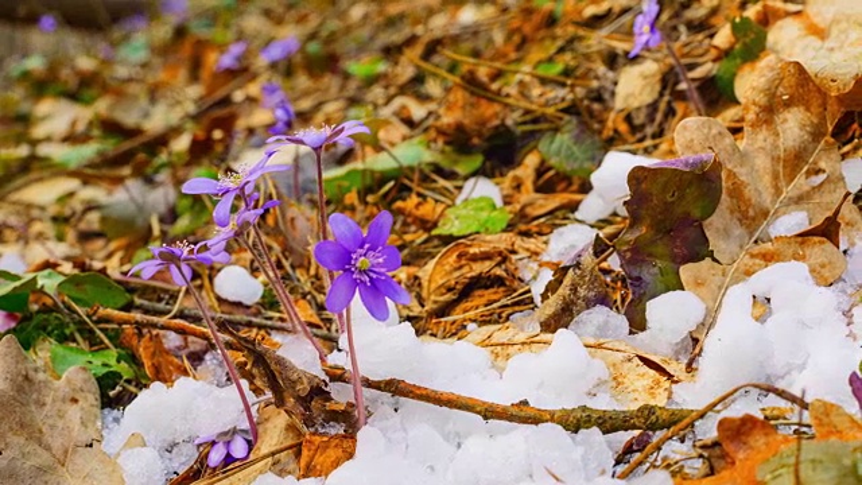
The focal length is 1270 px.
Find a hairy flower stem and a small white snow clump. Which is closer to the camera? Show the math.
Hairy flower stem: at (327, 282), depth ≈ 35.7 cm
Small white snow clump: at (609, 186), depth ≈ 40.6 cm
Compare the depths: 35.7 < 40.6
Closer to the camera: hairy flower stem
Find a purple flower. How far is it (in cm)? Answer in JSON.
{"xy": [361, 264], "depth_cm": 31.2}
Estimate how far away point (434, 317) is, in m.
0.39
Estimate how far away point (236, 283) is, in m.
0.42
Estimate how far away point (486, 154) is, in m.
0.50
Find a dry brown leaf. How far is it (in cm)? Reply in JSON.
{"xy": [614, 354], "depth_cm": 33.7}
